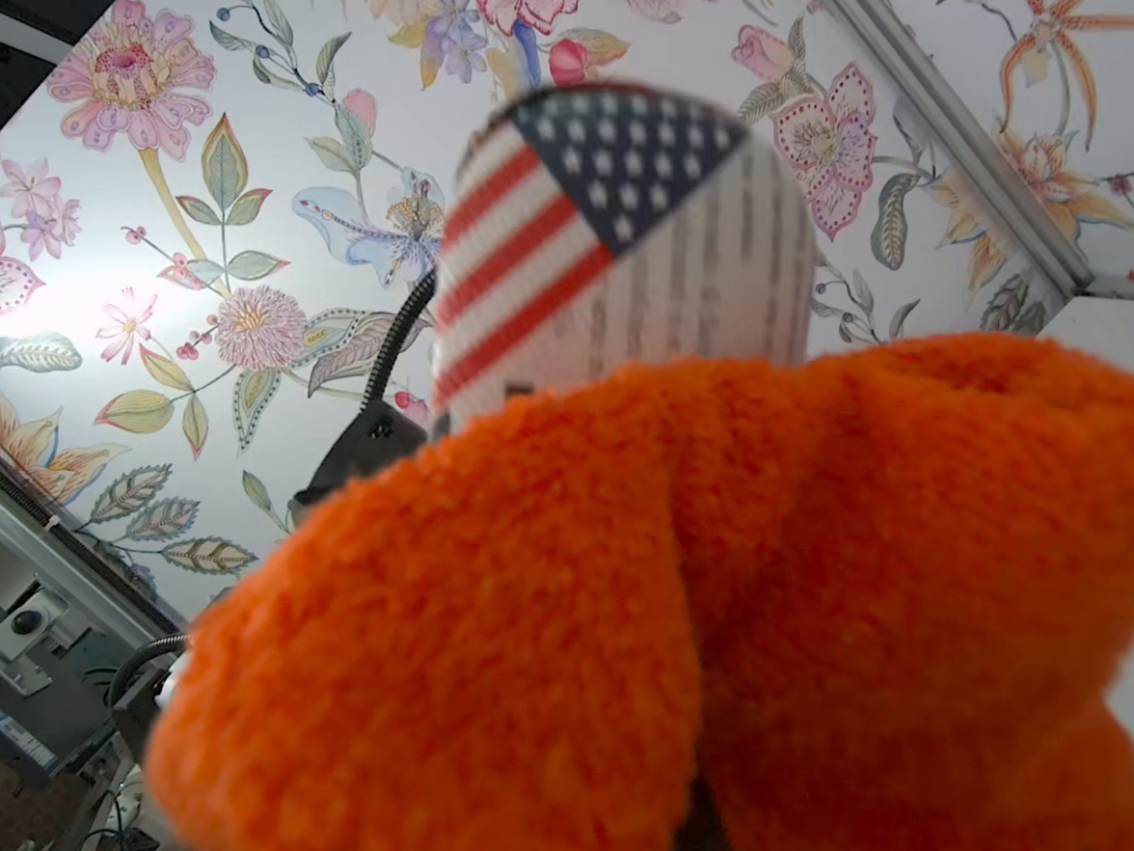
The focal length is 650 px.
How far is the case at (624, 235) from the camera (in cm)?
9.4
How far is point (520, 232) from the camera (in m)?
0.09
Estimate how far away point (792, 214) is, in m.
0.09
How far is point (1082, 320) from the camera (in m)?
0.69
